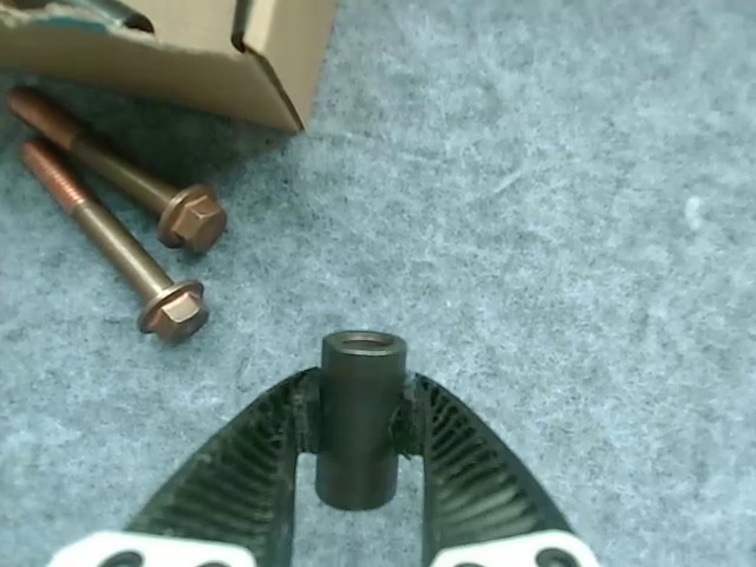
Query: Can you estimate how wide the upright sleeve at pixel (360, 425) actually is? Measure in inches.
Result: 0.6in, roughly.
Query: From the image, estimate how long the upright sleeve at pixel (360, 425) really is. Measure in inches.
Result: Around 1.5in long.
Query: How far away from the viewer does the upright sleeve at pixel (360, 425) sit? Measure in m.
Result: 0.110m from the camera.
